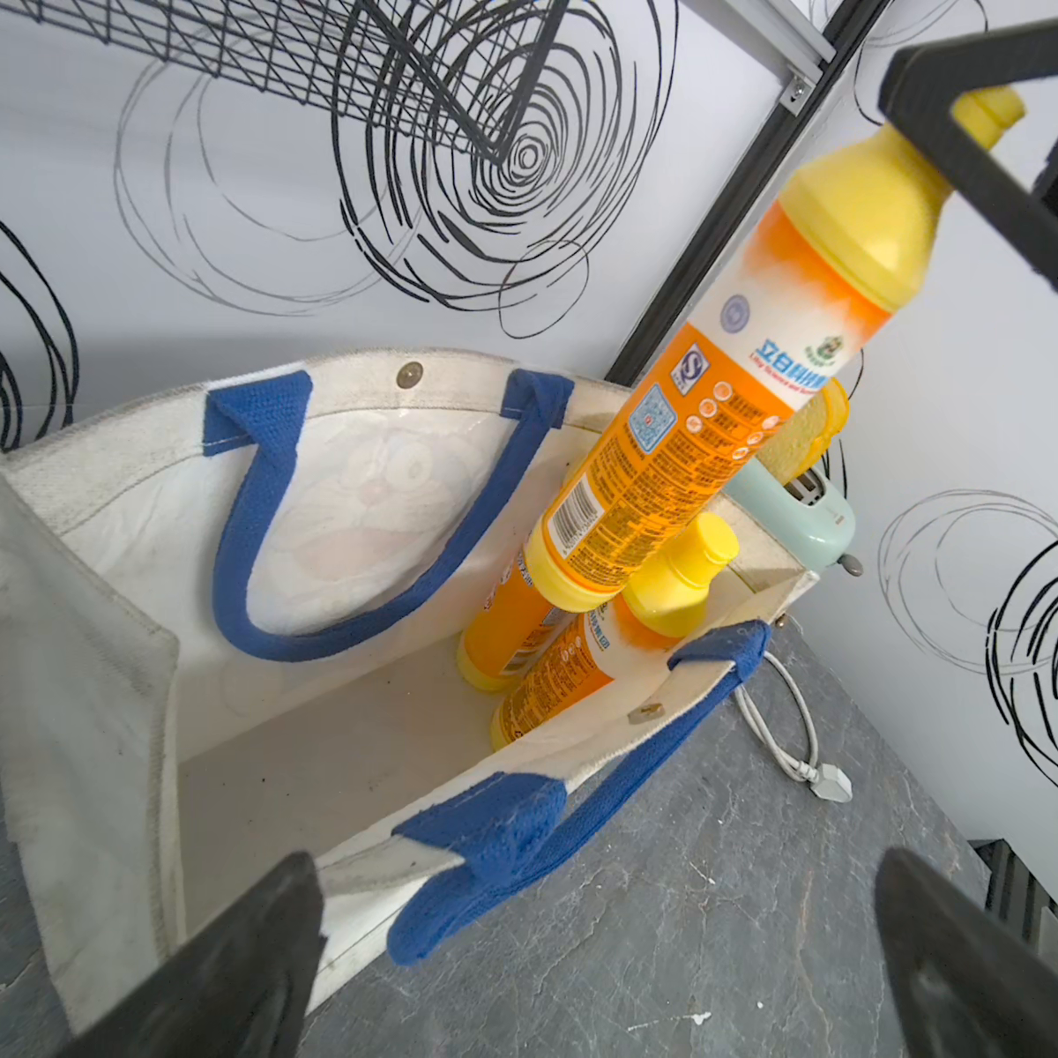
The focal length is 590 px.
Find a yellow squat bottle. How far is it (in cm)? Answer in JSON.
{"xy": [828, 266], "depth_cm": 17.5}
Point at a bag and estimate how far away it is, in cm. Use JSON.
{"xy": [329, 494], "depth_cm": 28.7}
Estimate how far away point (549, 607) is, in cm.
37.8
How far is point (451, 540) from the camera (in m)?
0.35
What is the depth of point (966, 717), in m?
0.69
